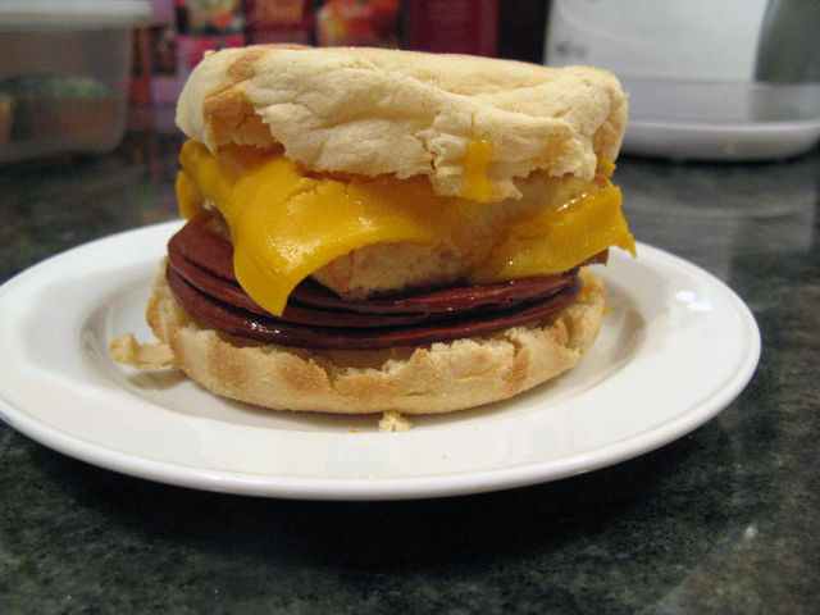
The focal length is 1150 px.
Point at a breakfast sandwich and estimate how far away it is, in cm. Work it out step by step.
Location: (385, 229)
Edges: (162, 264), (619, 191)
Apparent size = √((619 − 162)² + (264 − 191)²) = 463 px
Real size ≈ 9.8 cm
Distance = focal length × real size / apparent size = 1150 × 9.8 / 463 = 24.3 cm
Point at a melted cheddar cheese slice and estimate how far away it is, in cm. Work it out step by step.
Location: (369, 214)
Edges: (181, 206), (631, 237)
Apparent size = √((631 − 181)² + (237 − 206)²) = 451 px
Real size ≈ 9.3 cm
Distance = focal length × real size / apparent size = 1150 × 9.3 / 451 = 23.7 cm
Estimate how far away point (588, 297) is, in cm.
27.9
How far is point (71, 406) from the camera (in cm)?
22.2
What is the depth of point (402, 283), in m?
0.245
